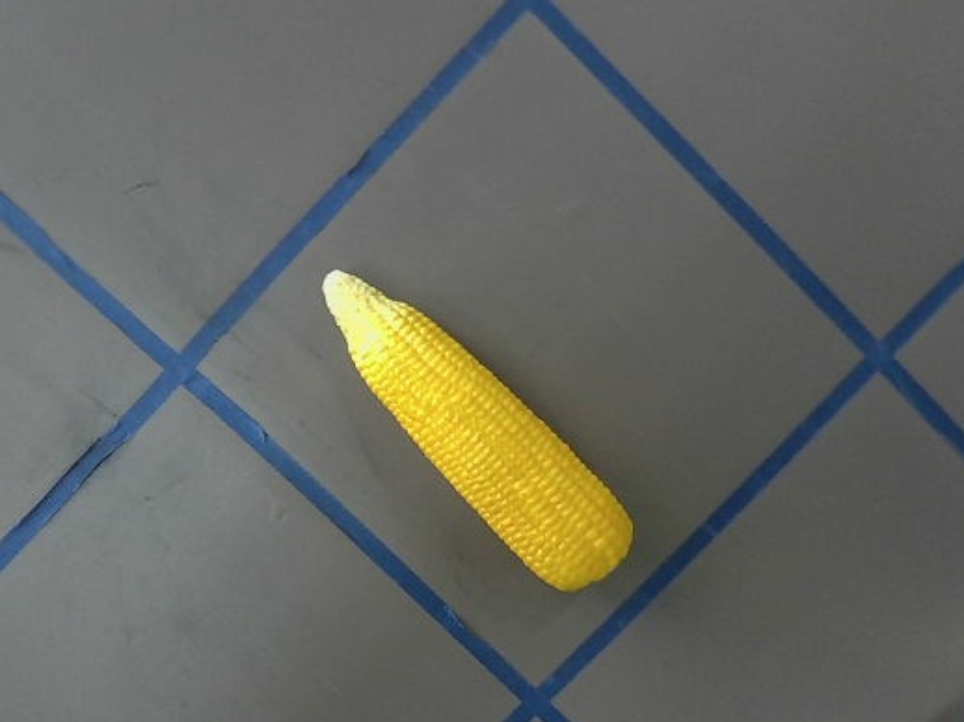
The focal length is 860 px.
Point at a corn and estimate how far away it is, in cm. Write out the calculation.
Location: (501, 456)
Endpoints: (328, 274), (608, 570)
Size in the image = sqrt((608 - 328)^2 + (570 - 274)^2) = 407 px
Actual size: about 18.1 cm
Depth = focal length * actual size / size in the image = 860 * 18.1 / 407 = 38.2 cm
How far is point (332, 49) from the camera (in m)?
0.400
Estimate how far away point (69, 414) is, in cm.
41.4
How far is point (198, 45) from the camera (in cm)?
39.9
